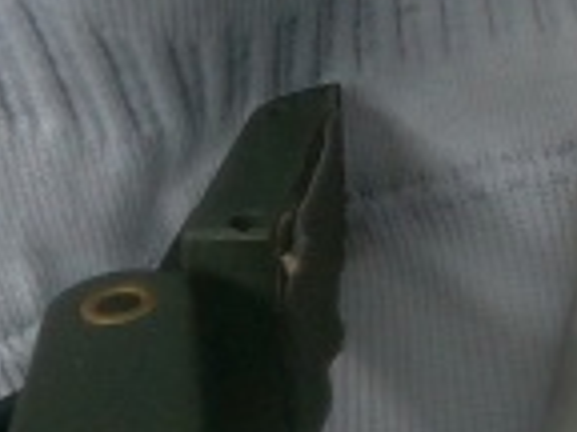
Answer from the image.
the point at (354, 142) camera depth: 97 millimetres
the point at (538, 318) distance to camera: 89 millimetres
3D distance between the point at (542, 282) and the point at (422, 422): 19 millimetres
